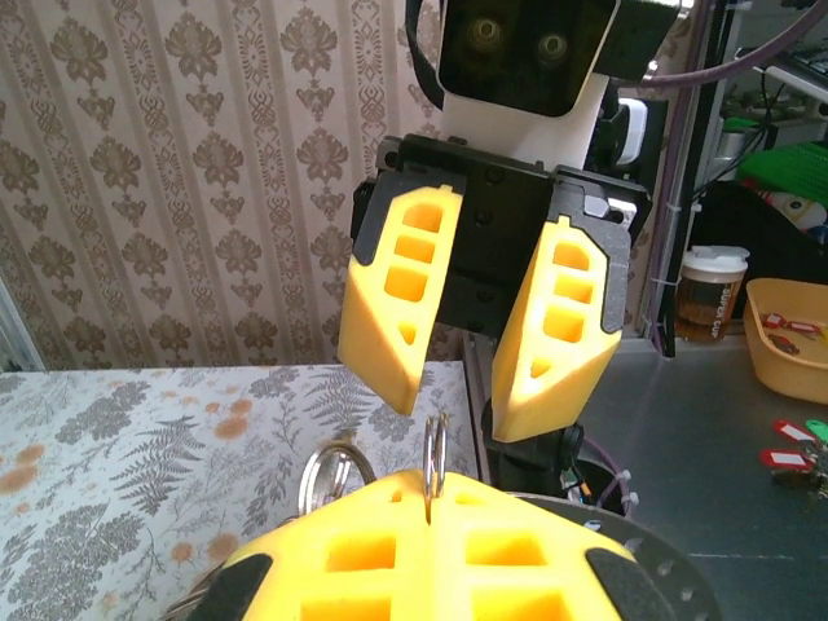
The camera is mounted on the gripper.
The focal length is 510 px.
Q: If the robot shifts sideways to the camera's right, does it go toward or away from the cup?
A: toward
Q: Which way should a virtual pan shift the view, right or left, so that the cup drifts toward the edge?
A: left
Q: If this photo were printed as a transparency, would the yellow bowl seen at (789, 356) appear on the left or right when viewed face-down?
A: left
